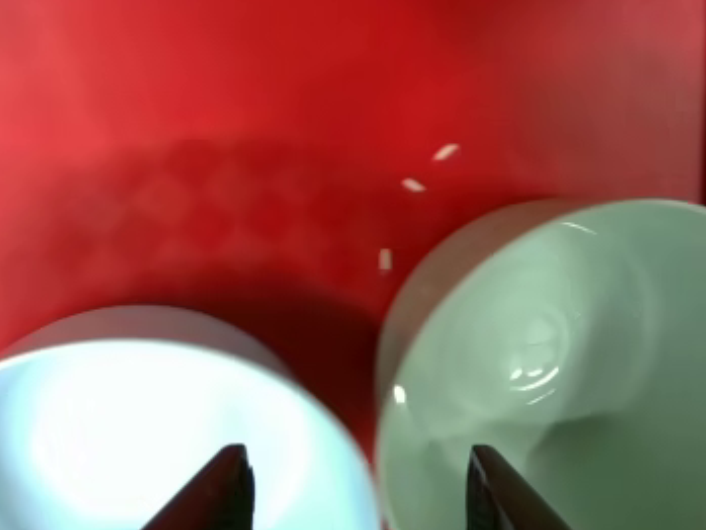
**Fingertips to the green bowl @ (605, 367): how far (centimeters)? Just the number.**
14.3

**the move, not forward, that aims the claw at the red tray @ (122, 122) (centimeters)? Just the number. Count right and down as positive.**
[-5.9, -2.9]

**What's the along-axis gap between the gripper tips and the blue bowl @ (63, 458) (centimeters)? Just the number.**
6.8

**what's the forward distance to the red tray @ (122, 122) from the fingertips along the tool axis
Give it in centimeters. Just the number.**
8.8

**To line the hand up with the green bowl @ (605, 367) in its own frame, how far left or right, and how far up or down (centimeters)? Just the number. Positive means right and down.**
[7.9, 5.7]

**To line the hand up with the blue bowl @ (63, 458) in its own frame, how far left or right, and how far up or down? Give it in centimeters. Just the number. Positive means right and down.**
[-8.4, 6.2]

